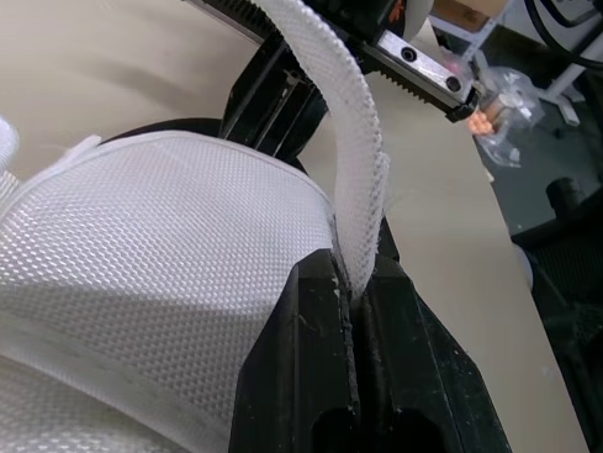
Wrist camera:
Input: I want to know how far the point at (146, 365) is from the camera.
Output: 7.9 cm
Input: I'd like the distance from the camera to the point at (173, 386).
Output: 7.9 cm
Input: From where this photo was taken, how far away is the point at (117, 112)?
Output: 19.4 cm
Input: Estimate how far from the lens the point at (155, 273) is.
Output: 9.2 cm
Input: Checking: how far is the point at (236, 157) from my camera right now?
Output: 14.0 cm
Input: From the camera's point of view, how much farther is the point at (239, 300) than the point at (30, 390)?
Output: 2.1 cm
Input: What is the direct line distance between the point at (239, 300) and the point at (155, 273)?
Output: 1.7 cm
